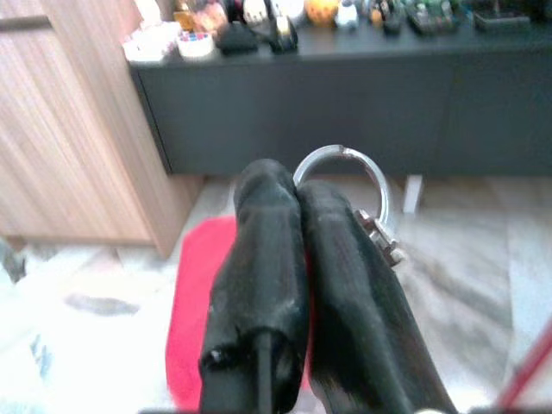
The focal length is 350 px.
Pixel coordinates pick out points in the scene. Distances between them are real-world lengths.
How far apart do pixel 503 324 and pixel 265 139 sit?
780mm

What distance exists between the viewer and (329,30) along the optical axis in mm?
962

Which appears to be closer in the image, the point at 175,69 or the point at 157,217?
the point at 175,69

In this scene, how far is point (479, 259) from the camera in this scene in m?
1.002

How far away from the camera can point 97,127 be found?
824mm

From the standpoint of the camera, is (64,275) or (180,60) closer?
(180,60)

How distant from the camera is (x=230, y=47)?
2.931 feet

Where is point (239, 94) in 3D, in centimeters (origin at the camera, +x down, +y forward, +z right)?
(-27.3, 89.9, -7.8)

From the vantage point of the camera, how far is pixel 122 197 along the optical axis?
3.175 ft

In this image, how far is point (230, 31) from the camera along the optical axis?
0.913m

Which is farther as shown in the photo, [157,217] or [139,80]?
[157,217]

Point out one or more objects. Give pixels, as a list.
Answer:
- key ring [349, 165]

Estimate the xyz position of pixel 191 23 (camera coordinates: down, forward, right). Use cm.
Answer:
(-54.1, 106.3, -24.0)

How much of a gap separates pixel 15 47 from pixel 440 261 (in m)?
1.178

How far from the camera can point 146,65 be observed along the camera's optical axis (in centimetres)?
88.4

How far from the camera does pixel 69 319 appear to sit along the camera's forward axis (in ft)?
3.266

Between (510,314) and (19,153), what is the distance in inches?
52.91

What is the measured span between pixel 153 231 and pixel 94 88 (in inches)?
17.14
